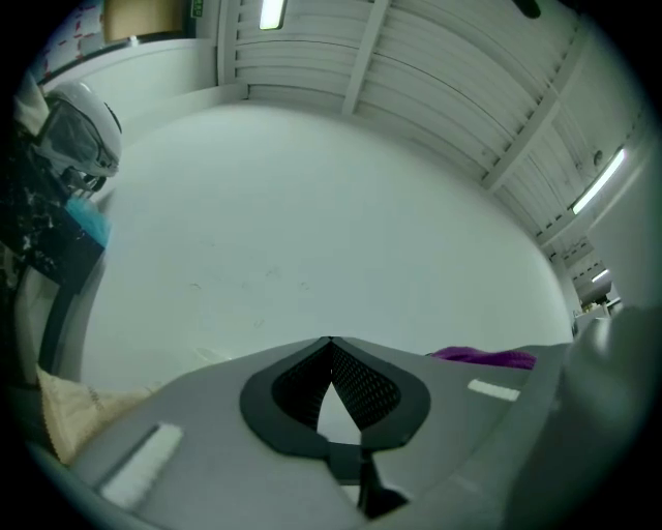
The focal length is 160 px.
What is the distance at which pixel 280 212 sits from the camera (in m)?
0.379

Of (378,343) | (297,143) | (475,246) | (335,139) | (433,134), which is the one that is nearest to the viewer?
(378,343)

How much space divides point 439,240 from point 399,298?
0.305 meters

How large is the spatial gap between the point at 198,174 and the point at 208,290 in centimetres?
44.6

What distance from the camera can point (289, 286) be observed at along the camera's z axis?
29.2 cm

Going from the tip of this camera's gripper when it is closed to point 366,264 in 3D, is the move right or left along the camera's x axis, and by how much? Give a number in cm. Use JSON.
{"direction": "right", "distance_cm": 7.3}

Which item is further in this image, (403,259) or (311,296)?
(403,259)

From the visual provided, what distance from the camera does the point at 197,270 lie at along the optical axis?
0.858 ft

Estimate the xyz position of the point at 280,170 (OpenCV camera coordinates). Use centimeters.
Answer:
(-17.3, -31.6, 47.5)

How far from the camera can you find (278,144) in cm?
58.0

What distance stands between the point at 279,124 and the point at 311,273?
98.5 centimetres

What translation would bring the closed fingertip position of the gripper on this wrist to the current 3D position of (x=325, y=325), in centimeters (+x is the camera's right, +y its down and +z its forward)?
(-1.9, 6.1, 16.0)

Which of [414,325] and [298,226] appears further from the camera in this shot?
[298,226]

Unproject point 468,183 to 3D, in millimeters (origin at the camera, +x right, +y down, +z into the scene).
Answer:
(1216, -702, 1040)

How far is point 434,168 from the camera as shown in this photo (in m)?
0.921

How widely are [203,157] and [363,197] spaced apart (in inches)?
25.69

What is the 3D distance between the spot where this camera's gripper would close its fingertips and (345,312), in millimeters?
186

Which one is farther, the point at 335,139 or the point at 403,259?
the point at 335,139

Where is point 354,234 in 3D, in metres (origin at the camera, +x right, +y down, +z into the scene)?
(0.058, -0.072, 0.394)

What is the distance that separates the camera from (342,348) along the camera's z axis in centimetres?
8.8

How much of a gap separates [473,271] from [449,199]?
1.539 ft

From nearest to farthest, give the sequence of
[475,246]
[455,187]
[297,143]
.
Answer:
1. [475,246]
2. [297,143]
3. [455,187]

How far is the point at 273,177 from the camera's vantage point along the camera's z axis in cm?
44.8

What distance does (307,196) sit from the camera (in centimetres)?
43.3

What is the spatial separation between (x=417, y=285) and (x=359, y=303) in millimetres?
168

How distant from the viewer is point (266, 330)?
9.59 inches

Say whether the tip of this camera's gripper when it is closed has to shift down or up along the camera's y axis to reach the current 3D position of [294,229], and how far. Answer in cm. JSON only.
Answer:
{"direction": "up", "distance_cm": 13.3}
